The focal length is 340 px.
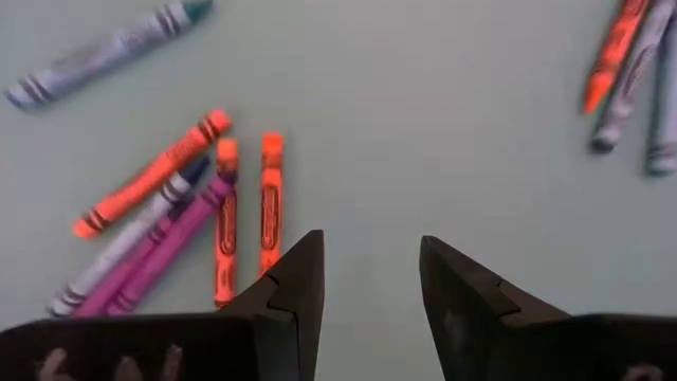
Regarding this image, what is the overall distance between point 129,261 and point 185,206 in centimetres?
3.4

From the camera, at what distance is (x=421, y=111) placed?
0.523ft

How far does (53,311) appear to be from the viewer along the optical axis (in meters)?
0.147

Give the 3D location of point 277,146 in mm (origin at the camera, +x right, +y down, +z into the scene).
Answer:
(-28, -20, 147)

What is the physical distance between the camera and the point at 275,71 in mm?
154

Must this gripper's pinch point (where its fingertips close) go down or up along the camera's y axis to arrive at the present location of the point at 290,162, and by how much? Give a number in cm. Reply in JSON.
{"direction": "up", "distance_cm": 3.2}

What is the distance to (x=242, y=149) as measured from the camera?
154 mm

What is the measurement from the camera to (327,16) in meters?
0.154

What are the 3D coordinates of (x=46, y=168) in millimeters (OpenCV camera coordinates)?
(-129, -11, 148)

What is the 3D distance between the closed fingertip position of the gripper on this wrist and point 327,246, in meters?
0.053

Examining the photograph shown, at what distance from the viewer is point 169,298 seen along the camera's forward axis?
0.152 meters

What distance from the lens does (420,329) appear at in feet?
0.539

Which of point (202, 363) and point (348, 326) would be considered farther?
point (348, 326)

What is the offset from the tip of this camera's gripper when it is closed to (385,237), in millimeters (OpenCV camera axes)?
(10, 2, 52)

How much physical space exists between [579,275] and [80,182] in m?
0.239

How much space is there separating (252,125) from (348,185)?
5.1cm

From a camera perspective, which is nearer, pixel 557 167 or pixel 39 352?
pixel 39 352

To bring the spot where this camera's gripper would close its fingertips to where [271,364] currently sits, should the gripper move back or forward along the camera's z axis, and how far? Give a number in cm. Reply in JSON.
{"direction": "back", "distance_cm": 6.3}

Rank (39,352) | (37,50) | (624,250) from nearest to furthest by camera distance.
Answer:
(39,352) < (37,50) < (624,250)

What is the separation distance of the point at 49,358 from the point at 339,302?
133 mm

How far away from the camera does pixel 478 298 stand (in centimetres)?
7.1

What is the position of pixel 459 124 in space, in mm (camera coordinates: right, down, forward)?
(55, -32, 161)

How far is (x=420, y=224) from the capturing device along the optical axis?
0.531ft

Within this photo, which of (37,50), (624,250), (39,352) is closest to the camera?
(39,352)

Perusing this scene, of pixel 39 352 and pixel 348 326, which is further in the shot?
pixel 348 326

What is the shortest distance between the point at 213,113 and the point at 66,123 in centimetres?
6.5

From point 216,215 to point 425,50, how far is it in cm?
12.1
